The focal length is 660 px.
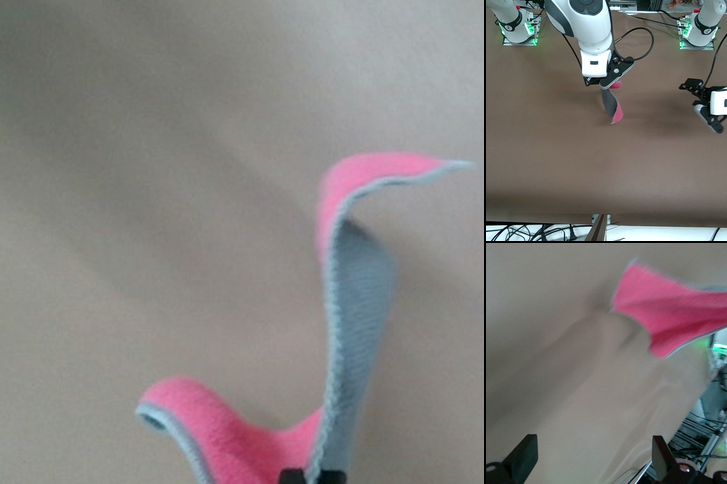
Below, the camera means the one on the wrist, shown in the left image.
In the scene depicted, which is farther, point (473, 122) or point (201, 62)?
point (201, 62)

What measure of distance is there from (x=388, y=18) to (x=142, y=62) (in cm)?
18.6

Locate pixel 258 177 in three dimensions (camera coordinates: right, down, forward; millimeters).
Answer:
(14, -48, 500)

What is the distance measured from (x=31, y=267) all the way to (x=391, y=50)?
32.3cm

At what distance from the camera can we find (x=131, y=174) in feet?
1.72

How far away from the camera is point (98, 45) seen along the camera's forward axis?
1.727 ft

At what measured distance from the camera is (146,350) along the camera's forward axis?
20.77 inches

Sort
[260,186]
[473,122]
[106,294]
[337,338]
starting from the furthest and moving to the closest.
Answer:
[106,294], [260,186], [473,122], [337,338]

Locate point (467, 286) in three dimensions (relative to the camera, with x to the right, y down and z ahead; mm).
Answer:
(166, 32, 465)

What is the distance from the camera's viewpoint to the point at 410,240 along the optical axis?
474mm

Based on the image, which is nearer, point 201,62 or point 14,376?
point 201,62

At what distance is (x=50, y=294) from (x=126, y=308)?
63mm

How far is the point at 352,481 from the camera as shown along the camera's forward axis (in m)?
0.49

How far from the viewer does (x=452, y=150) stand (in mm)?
465

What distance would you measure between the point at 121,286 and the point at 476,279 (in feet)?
0.89

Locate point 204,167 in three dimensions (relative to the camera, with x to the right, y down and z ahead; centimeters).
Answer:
(-2.6, -5.6, 51.0)

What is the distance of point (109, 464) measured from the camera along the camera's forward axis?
1.770ft

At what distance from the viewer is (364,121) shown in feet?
1.57

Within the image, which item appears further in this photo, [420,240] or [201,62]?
[201,62]

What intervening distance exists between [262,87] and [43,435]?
1.066 feet

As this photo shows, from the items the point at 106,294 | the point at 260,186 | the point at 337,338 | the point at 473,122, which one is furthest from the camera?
the point at 106,294

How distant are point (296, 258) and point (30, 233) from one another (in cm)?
21.1

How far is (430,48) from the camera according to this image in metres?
0.47
